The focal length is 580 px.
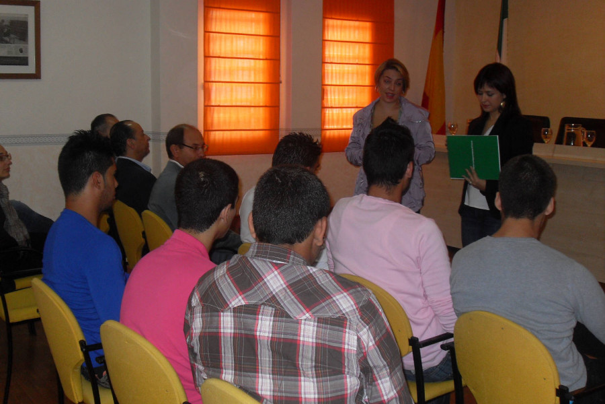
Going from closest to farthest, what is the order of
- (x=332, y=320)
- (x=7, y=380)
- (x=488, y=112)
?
1. (x=332, y=320)
2. (x=7, y=380)
3. (x=488, y=112)

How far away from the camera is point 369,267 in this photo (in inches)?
79.0

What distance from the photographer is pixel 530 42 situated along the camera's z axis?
6.69 metres

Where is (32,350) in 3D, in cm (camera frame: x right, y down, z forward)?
(-156, 85, 336)

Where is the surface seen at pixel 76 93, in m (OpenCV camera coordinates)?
(-2.08, -0.99, 5.37)

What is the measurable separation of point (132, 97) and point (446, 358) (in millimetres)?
4480

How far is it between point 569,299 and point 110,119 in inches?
152

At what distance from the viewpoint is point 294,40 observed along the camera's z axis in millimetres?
6270

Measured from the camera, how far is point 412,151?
2.23 m

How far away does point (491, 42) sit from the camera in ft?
23.1

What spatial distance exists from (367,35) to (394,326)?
5.41m

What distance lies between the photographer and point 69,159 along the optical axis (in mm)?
2199

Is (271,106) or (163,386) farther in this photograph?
(271,106)

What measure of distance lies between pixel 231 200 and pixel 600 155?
325 cm

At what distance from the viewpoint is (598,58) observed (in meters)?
5.99

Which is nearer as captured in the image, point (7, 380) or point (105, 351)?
point (105, 351)

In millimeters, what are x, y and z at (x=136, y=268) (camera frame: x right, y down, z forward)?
(-484, 195, 1700)

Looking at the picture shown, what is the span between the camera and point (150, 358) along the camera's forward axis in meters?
1.37

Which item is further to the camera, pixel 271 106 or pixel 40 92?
pixel 271 106

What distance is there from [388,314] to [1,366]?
235cm

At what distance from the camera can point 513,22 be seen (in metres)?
6.86

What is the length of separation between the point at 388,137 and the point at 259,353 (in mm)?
1244

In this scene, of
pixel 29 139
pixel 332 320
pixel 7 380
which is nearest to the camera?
pixel 332 320
